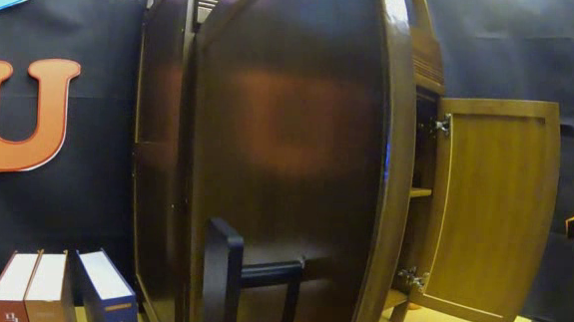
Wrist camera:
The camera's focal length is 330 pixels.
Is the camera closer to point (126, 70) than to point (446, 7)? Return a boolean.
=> True
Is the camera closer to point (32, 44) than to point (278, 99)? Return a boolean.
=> False
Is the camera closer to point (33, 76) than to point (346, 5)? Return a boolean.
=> False
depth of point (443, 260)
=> ~0.606 meters.
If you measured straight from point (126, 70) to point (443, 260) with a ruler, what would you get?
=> ~0.881 meters.
